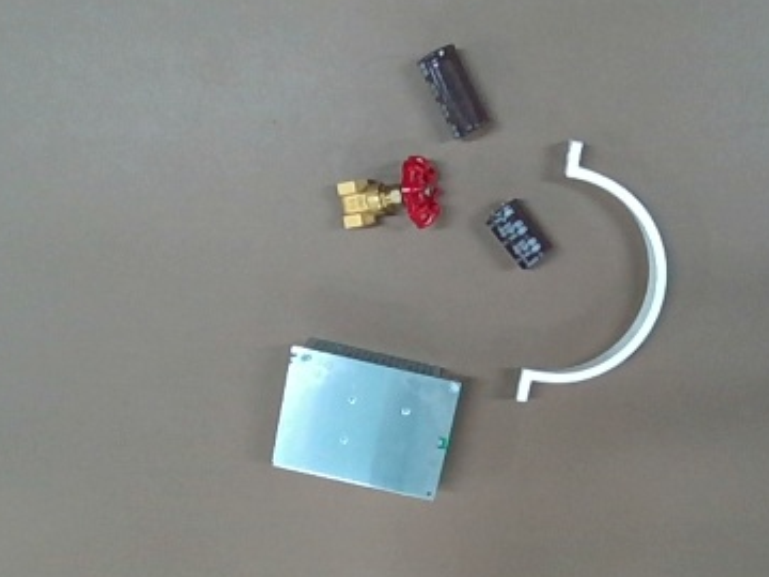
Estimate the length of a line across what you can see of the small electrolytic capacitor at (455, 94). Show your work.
Actual span ≈ 6.3 cm
Edges: (434, 51), (474, 131)
Span in pixels = √((474 − 434)² + (131 − 51)²) = 89 px
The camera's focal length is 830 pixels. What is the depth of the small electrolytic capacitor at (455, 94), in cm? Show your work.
Depth = focal length × actual span / span in pixels = 830 × 6.3 / 89 = 58.8 cm
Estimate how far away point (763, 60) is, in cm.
59.6
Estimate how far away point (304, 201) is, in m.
0.636
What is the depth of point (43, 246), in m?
0.653
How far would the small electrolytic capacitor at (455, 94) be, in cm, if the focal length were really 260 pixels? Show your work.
Depth = focal length × actual span / span in pixels = 260 × 6.3 / 89 = 18.4 cm
